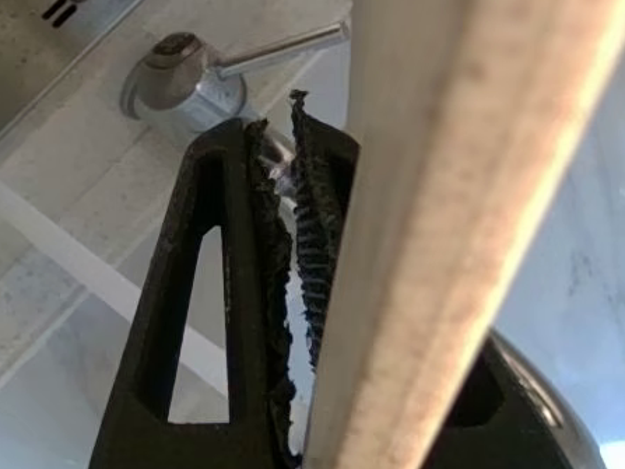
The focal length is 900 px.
What's the camera's distance to pixel (x=174, y=90) in centimetres? No need to be exact. Roughly 46 cm from the viewpoint.
What's the camera's distance to pixel (x=133, y=231) in centimetres? No need to be exact. Roughly 55 cm from the viewpoint.
What's the camera's distance to pixel (x=622, y=185) in centimetres? No need to be exact. Roughly 56 cm from the viewpoint.
What's the camera's distance to pixel (x=176, y=121) in centimetres? No need to be exact. Roughly 46 cm from the viewpoint.
What's the camera's distance to pixel (x=81, y=230) in centimetres? No need to be exact. Roughly 54 cm from the viewpoint.
What's the camera's distance to pixel (x=109, y=121) in centimetres? No need to be exact. Roughly 52 cm from the viewpoint.
What's the distance from my viewpoint to pixel (x=585, y=342) in centimetres? No need to be exact. Depth: 53 cm.
